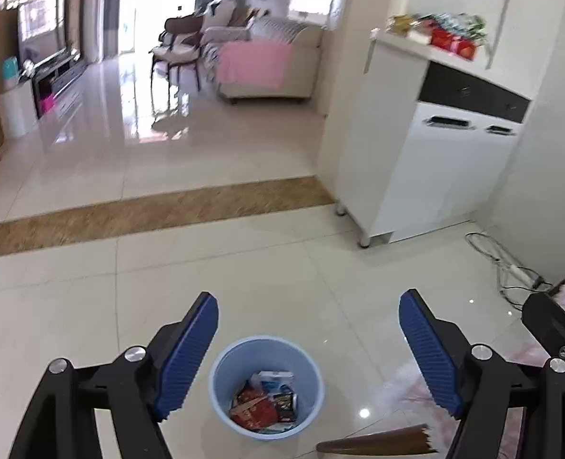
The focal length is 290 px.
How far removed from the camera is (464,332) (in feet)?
3.143

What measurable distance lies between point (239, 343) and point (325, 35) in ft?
8.252

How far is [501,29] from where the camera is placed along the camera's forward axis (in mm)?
973

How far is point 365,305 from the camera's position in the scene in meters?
1.034

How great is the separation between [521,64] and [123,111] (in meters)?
2.929

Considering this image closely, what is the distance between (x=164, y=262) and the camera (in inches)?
42.26

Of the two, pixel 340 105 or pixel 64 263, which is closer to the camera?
pixel 64 263

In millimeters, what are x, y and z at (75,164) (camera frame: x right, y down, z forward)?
(-1337, -394, 1515)

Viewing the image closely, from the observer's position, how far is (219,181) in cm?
151.5

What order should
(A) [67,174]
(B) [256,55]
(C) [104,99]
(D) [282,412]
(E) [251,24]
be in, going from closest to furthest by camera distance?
(D) [282,412]
(A) [67,174]
(B) [256,55]
(C) [104,99]
(E) [251,24]

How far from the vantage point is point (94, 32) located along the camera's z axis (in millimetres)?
3257

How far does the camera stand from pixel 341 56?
1184 millimetres

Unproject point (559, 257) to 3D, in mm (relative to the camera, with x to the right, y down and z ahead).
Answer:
(1422, 169, 1006)

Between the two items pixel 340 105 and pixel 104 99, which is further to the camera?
pixel 104 99

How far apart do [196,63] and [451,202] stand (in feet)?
8.410

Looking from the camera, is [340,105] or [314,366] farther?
[340,105]

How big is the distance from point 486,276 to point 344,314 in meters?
0.815

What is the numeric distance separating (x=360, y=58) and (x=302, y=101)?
1.664m

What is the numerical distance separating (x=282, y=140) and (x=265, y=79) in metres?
0.734

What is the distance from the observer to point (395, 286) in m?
1.111

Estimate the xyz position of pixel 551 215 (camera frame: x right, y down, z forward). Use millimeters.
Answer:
(1362, -53, 1030)

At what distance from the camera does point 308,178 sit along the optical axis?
1.631 m

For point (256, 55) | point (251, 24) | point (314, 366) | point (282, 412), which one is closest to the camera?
point (314, 366)
